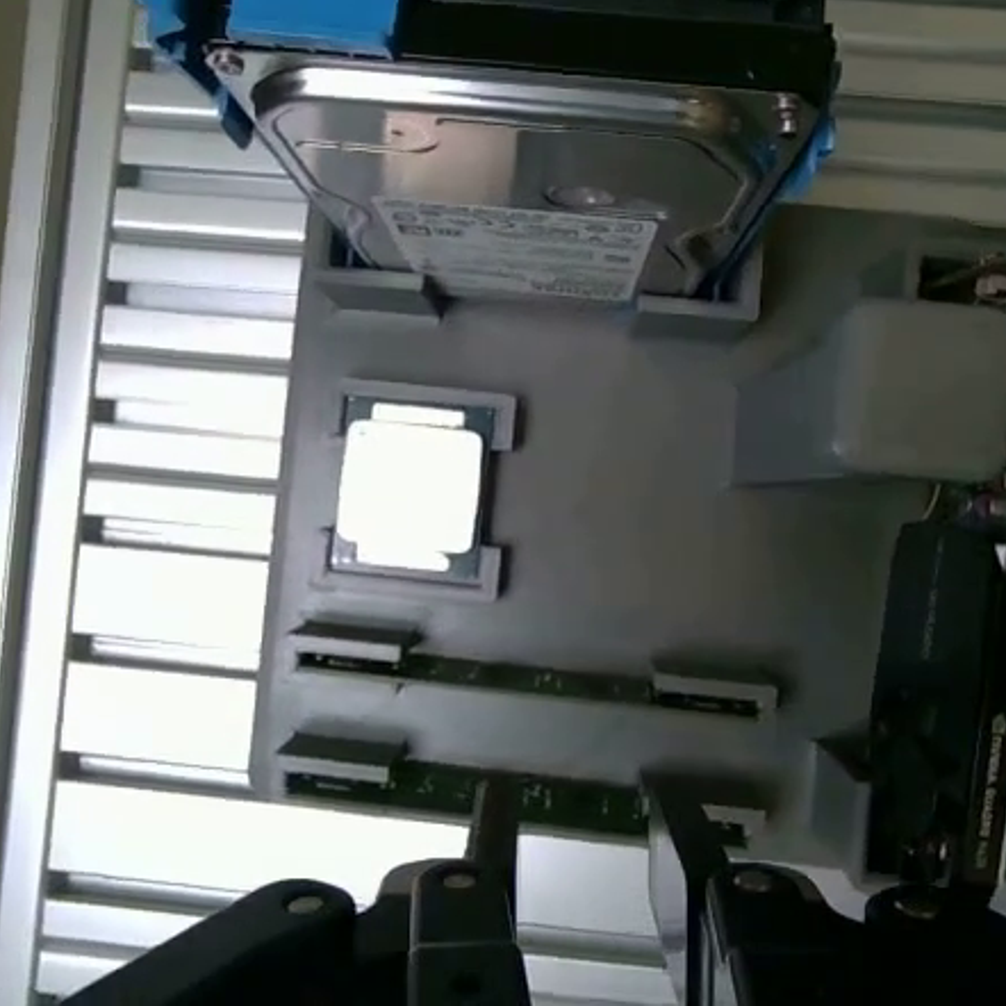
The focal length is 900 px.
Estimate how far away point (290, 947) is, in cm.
8.5
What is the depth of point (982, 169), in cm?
28.9
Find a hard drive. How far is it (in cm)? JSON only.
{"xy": [590, 135], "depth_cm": 15.0}
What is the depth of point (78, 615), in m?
0.30
